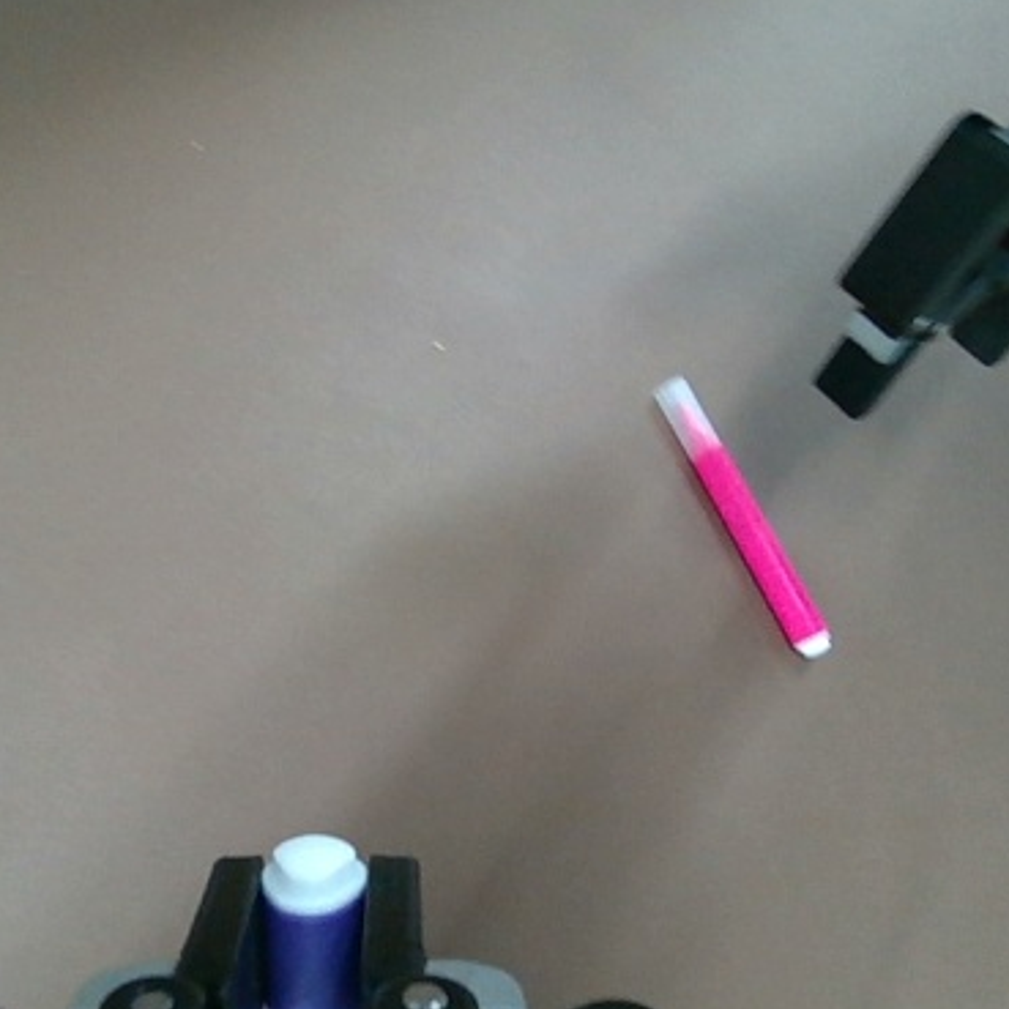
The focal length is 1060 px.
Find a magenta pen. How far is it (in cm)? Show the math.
Location: (750, 523)
Edges: (666, 381), (820, 655)
Span in the image = sqrt((820 - 666)^2 + (655 - 381)^2) = 314 px
Physical span: about 13.4 cm
Depth = focal length * physical span / span in the image = 1060 * 13.4 / 314 = 45.2 cm
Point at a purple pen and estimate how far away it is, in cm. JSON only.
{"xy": [307, 993], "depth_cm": 14.8}
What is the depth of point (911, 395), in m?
0.529
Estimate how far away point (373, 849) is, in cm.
34.3
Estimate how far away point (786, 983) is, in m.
0.375
